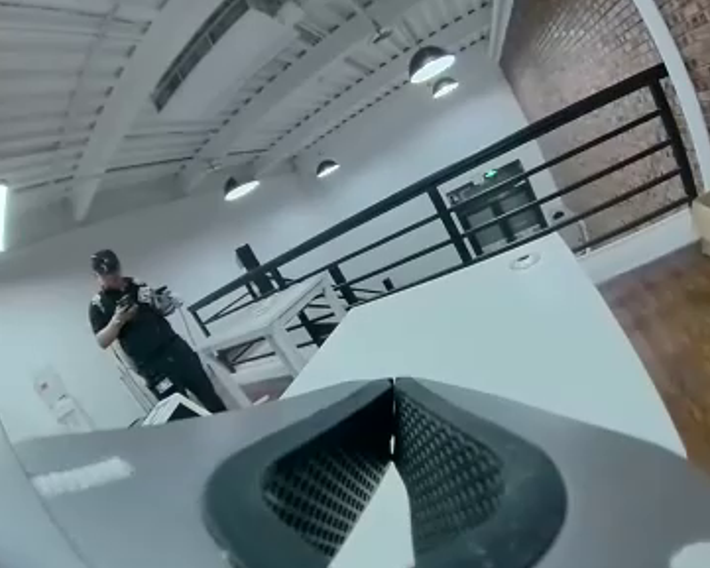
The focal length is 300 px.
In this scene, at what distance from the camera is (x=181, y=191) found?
369.5 centimetres

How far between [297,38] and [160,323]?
262.4 cm

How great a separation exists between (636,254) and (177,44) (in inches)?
112.78

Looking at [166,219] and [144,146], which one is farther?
[166,219]

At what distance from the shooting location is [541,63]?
2.164 m

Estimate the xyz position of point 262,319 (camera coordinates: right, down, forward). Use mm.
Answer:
(-464, 182, 1507)

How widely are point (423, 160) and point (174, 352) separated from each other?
13.026 feet

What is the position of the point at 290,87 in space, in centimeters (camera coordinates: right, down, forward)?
(-73.7, -200.3, 269.2)

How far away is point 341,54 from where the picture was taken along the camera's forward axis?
2381 millimetres

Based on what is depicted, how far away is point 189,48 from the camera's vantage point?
5.447ft

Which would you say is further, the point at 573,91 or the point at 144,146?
the point at 144,146

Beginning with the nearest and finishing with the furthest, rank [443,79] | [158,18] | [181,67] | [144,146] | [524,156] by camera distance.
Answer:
[158,18]
[181,67]
[144,146]
[443,79]
[524,156]

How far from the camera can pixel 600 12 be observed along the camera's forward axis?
0.930m

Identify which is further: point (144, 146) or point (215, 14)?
point (144, 146)

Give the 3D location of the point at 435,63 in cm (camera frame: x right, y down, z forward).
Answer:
(63.0, -183.5, 200.8)

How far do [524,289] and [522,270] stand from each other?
0.073 meters

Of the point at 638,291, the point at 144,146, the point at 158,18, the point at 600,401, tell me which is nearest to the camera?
the point at 600,401

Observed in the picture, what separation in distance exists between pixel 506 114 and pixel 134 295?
4.759 m

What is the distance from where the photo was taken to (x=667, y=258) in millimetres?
989

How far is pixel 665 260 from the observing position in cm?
99.2

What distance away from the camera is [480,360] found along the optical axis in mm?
376

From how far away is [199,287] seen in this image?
3.694 meters

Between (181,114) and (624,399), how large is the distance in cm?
306.9
